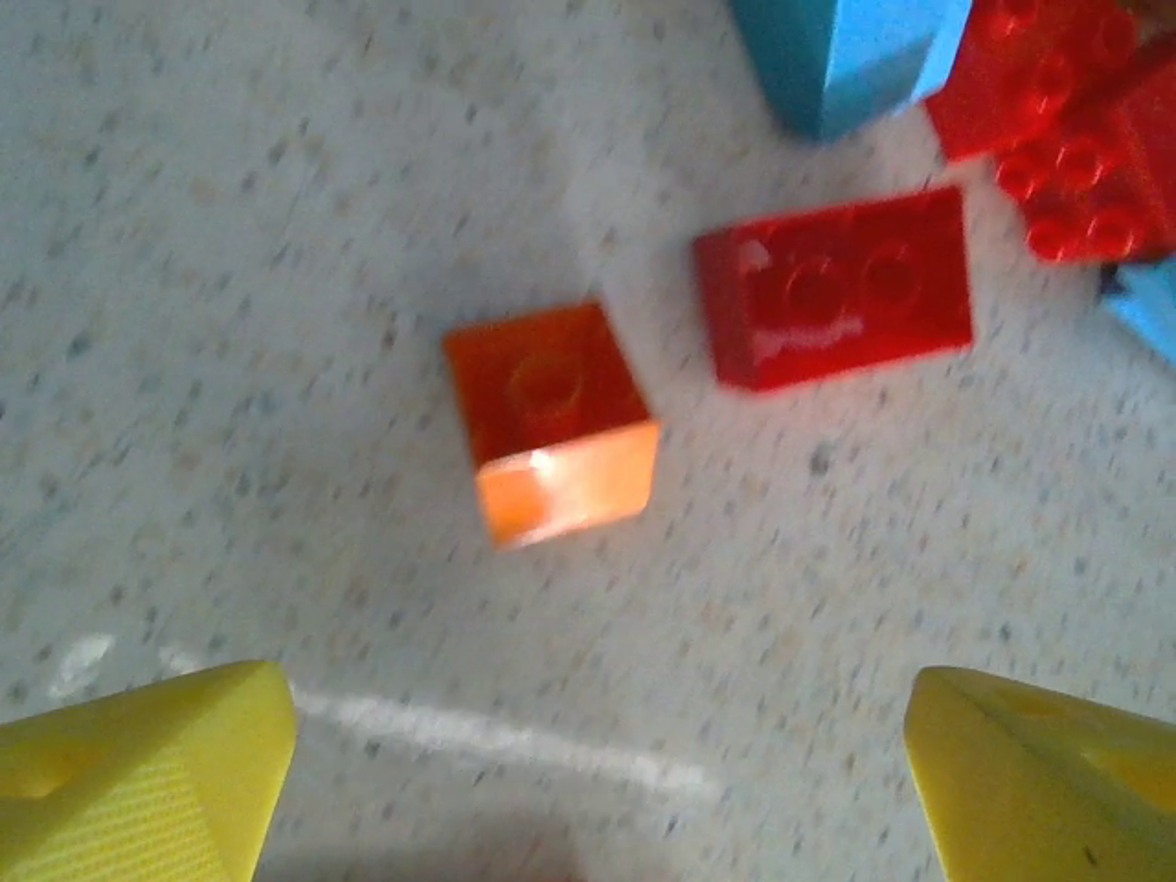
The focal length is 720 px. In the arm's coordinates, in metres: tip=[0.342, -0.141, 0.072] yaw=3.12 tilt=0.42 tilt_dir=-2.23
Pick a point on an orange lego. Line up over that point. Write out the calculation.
Orange lego: at (548, 418)
Going straight down, the gripper lands at: (526, 562)
Error right in the picture ~ 0.000 m
Error up in the picture ~ 0.034 m
Picture right, in the arm's axes = (cos(yaw), sin(yaw)) = (cos(3.12), sin(3.12)) = (-1.000, 0.022)
Picture up, in the arm's axes = (-sin(yaw), cos(yaw)) = (-0.022, -1.000)
Move = error right * picture right + error up * picture up = 0.000 * (-1.000, 0.022) + 0.034 * (-0.022, -1.000) = (-0.001, -0.034) m
Target = tip + move = (0.342, -0.141) + (-0.001, -0.034) = (0.341, -0.175) m
Distance to move = sqrt((-0.001)**2 + (-0.034)**2) = 0.034 m
Already lined up (within 0.02 m)? 0.034 >= 0.02, so no
